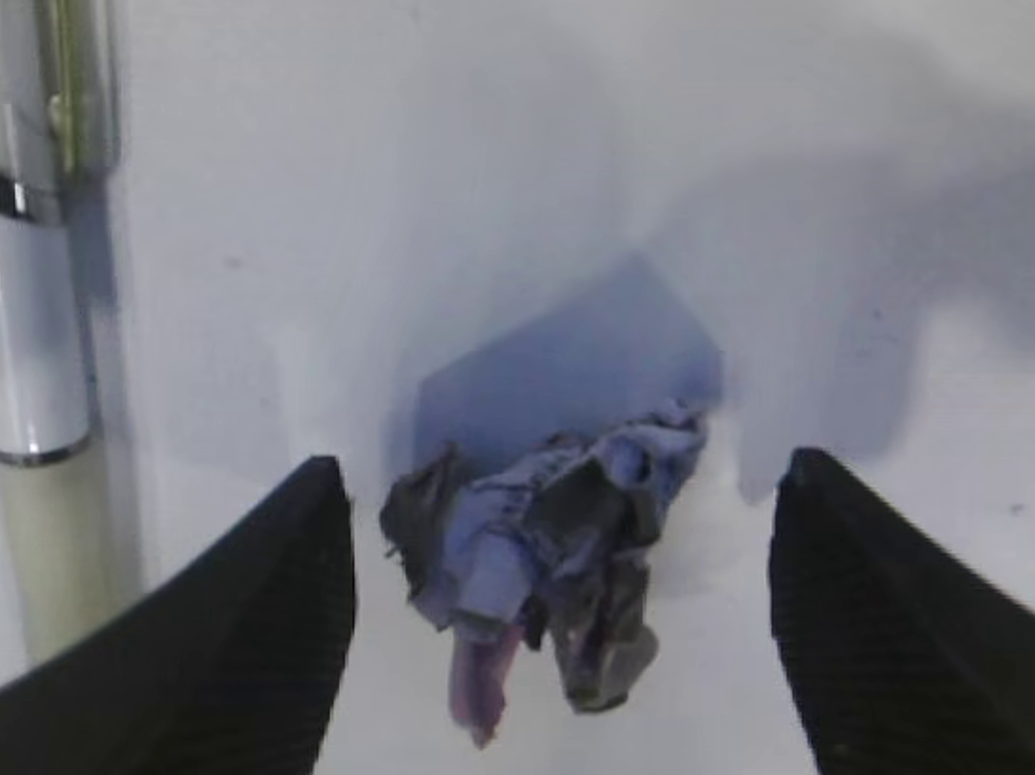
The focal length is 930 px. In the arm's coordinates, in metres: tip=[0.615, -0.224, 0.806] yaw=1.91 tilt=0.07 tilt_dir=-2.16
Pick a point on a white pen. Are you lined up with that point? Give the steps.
White pen: pixel (23, 84)
Where the gripper would land: (556, 478)
Offset right in the picture ≈ -0.065 m
Offset up in the picture ≈ 0.048 m
Picture right, in the arm's axes = (cos(yaw), sin(yaw)) = (cos(1.91), sin(1.91)) = (-0.333, 0.943)
Picture up, in the arm's axes = (-sin(yaw), cos(yaw)) = (-0.943, -0.333)
Move = offset right × picture right + offset up × picture up = -0.065 × (-0.333, 0.943) + 0.048 × (-0.943, -0.333) = (-0.024, -0.077) m
Goal = tip + move = (0.615, -0.224) + (-0.024, -0.077) = (0.591, -0.301) m
Length of the move = √((-0.024)² + (-0.077)²) = 0.081 m
Lined up (within 0.02 m)? 0.081 ≥ 0.02, so no
